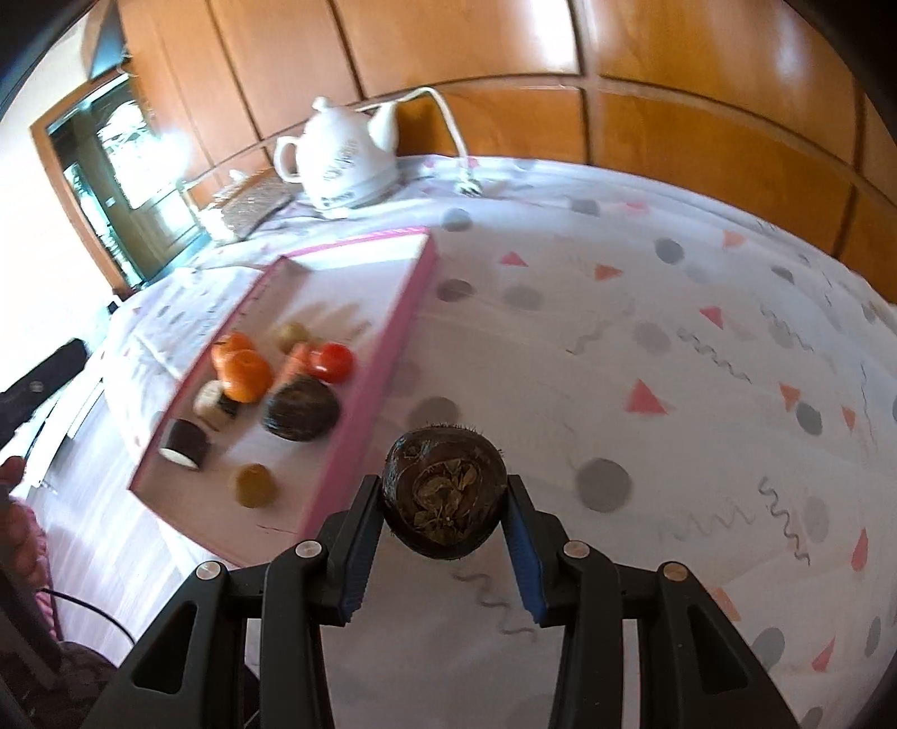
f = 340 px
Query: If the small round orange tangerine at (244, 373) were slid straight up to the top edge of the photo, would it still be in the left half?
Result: Yes
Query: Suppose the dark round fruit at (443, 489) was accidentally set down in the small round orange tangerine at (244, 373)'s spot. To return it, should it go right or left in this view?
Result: Right
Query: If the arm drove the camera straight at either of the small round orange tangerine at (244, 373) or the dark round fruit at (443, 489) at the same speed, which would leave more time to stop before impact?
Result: The small round orange tangerine
